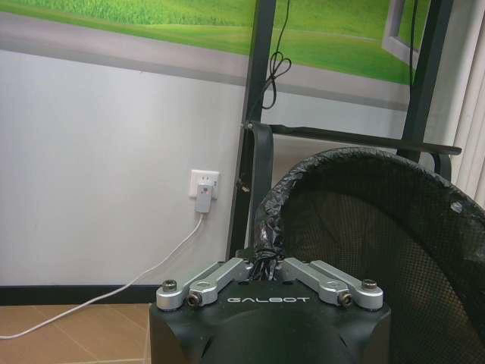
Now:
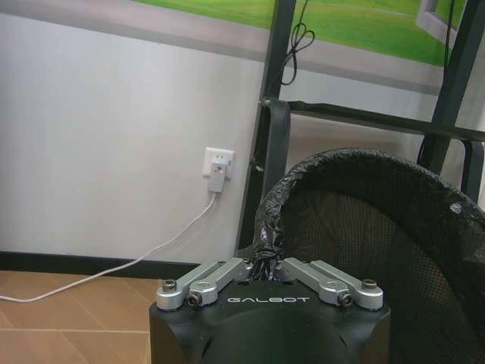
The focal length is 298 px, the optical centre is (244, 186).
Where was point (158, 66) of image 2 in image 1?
[141, 93]
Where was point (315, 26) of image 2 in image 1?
[291, 52]
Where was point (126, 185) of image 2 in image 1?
[113, 210]
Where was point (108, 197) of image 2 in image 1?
[95, 224]
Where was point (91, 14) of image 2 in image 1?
[74, 46]
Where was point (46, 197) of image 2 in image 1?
[30, 227]
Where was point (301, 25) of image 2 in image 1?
[279, 53]
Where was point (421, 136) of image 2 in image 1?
[394, 150]
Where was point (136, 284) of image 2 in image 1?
[126, 310]
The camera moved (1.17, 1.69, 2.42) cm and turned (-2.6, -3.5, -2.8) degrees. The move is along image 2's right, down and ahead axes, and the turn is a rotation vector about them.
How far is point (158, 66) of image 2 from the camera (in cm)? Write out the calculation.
Same point in image 1: (141, 93)
Lens distortion: small
Corrected for the turn = (141, 93) rotated by (2.6, 3.5, 2.8) degrees = (164, 75)
Disparity in y = 75 - 66 = 9 px, too small to triangulate
Estimated depth ≈ 78.6 cm
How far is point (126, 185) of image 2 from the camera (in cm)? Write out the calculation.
Same point in image 1: (113, 210)
Lens distortion: small
Corrected for the turn = (113, 210) rotated by (2.6, 3.5, 2.8) degrees = (134, 190)
Disparity in x = 134 - 126 = 8 px, too small to triangulate
Estimated depth ≈ 85.4 cm
